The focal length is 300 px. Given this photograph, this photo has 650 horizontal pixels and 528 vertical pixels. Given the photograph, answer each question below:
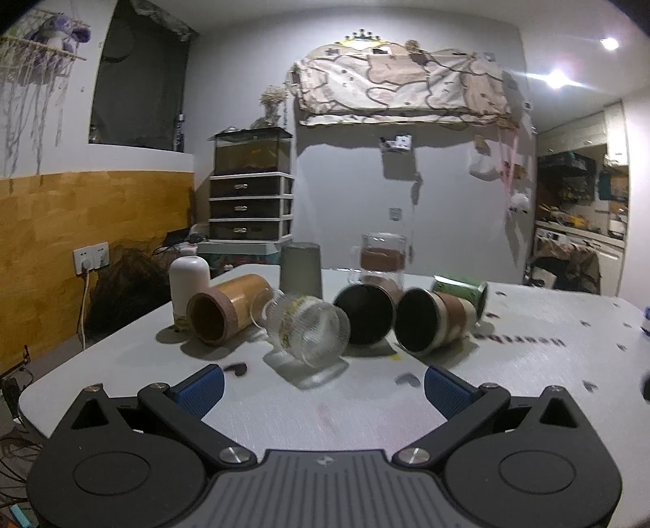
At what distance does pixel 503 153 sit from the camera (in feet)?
3.49

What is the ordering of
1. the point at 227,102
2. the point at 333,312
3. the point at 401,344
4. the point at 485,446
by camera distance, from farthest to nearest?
the point at 227,102
the point at 401,344
the point at 333,312
the point at 485,446

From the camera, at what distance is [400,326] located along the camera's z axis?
39.4 cm

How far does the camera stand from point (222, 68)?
119.2cm

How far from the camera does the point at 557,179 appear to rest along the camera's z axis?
2618 mm

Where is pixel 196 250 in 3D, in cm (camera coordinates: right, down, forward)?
(-53.1, -19.0, 117.2)

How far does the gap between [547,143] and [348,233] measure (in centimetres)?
290.1

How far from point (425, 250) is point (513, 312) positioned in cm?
82.7

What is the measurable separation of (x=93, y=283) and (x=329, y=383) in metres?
0.96

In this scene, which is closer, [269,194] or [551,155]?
[269,194]

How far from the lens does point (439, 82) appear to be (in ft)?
3.32

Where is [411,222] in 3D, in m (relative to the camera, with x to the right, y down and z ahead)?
(0.388, -0.326, 1.278)

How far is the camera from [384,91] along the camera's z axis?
42.51 inches

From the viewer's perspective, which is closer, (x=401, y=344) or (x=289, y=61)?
(x=401, y=344)

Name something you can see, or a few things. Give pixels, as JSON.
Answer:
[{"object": "clear ribbed glass cup", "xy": [308, 329]}]

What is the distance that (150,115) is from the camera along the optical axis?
1.08 meters

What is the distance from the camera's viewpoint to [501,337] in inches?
16.12

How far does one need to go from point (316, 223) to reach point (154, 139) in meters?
0.92
